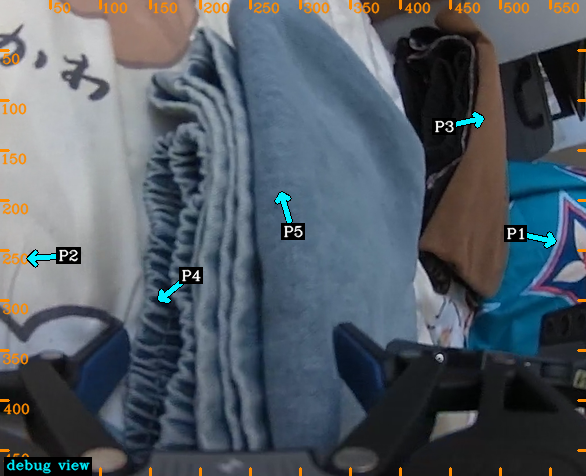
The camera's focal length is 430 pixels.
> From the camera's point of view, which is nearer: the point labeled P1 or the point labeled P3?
point labeled P3
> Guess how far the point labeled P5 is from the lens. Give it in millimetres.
130
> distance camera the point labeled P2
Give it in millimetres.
111
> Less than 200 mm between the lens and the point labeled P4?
yes
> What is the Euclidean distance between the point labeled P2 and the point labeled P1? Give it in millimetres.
694
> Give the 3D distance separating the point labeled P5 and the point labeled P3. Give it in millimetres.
376
